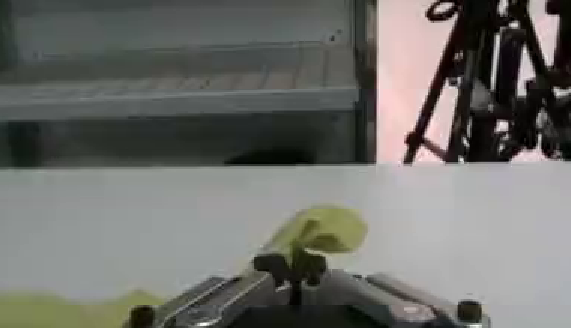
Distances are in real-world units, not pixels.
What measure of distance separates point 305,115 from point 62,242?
3.080 feet

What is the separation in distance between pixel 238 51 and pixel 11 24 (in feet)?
2.017

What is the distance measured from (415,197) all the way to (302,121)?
88.8cm

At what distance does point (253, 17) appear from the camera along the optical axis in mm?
1206

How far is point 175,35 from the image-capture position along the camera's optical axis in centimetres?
124.4

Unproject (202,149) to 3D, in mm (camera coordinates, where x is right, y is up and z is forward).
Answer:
(-223, 38, 1328)

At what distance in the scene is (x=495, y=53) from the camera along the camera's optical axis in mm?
952

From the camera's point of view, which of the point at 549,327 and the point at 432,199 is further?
the point at 432,199

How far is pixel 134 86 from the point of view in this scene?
102.3cm

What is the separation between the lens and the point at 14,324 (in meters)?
0.282

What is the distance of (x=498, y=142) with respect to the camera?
100.0cm

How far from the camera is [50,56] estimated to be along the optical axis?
4.254ft

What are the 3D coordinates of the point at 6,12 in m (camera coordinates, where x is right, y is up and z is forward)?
(-0.720, 0.389, 1.260)

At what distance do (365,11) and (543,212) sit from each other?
442 mm

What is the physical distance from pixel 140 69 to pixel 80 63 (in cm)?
21.2

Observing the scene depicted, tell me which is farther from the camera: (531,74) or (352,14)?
(352,14)

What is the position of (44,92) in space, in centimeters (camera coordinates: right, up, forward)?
(-50.6, 15.0, 103.1)

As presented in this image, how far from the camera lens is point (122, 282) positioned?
0.329m

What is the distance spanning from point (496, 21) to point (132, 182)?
2.401 ft

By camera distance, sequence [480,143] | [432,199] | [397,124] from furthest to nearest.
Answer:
[397,124]
[480,143]
[432,199]

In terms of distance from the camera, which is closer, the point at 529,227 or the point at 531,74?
the point at 529,227

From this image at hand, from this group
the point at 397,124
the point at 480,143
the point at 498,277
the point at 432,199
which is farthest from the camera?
the point at 397,124

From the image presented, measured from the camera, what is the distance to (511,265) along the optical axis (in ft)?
1.039
